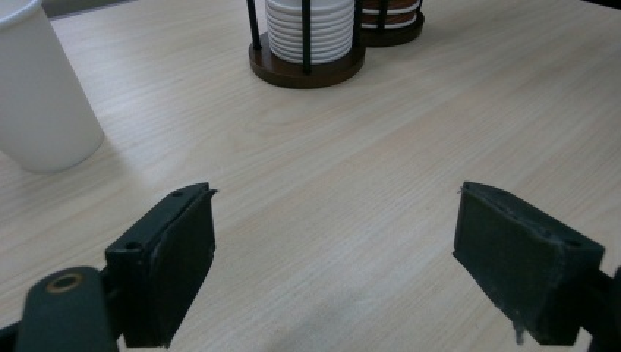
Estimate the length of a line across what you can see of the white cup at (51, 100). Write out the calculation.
Physical size ≈ 8.6 cm
Endpoints: (51, 28), (51, 170)
Apparent size = 170 − 28 = 142 px
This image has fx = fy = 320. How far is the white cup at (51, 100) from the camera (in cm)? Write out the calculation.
Depth = focal length × physical size ÷ apparent size = 320 × 8.6 ÷ 142 = 19.4 cm
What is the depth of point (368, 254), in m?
0.160
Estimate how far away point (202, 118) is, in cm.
24.2
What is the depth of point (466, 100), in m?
0.250
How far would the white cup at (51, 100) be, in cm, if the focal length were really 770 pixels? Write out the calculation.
Depth = focal length × physical size ÷ apparent size = 770 × 8.6 ÷ 142 = 46.6 cm
